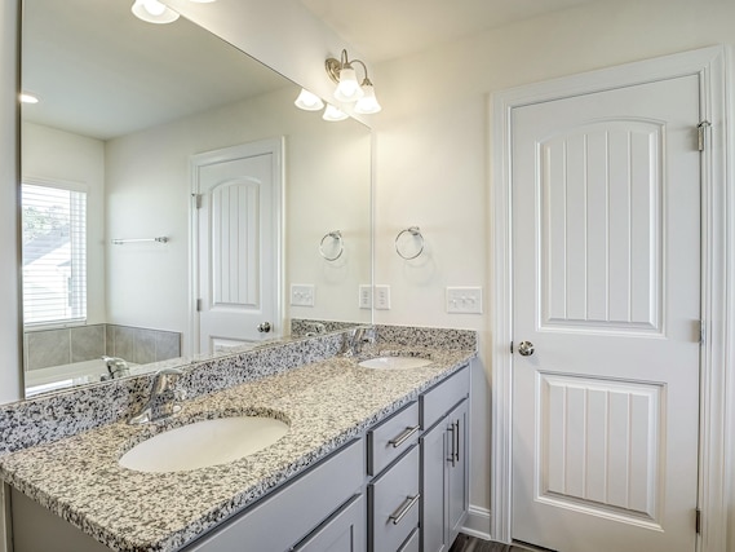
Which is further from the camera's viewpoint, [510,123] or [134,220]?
[510,123]

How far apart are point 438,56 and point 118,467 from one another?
2.11m

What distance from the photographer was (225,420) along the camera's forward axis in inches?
47.9

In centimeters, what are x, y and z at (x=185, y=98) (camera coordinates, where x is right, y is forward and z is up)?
(-60, 139, 58)

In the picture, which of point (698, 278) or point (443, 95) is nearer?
point (698, 278)

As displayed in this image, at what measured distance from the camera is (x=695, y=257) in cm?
161

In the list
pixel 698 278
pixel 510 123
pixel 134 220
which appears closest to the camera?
pixel 134 220

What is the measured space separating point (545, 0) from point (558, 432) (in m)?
1.83

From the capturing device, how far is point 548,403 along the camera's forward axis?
1885mm

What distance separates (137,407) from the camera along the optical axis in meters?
1.15

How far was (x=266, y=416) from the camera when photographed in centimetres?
122

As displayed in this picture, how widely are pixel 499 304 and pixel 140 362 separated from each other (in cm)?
146

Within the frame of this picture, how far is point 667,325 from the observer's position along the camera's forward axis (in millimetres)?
1668

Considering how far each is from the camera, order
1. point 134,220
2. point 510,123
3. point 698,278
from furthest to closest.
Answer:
point 510,123
point 698,278
point 134,220

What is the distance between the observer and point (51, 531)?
823 mm

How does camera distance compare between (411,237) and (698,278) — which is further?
(411,237)

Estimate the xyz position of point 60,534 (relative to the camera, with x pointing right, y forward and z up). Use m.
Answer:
(-0.58, 0.80, -0.49)

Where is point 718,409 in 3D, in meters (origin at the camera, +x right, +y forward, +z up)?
(1.31, 1.59, -0.49)

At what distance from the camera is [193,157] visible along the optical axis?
139 centimetres

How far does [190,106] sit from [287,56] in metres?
0.53

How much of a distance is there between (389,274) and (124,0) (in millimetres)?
1534

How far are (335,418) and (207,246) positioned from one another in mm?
739

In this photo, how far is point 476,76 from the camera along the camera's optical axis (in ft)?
6.62
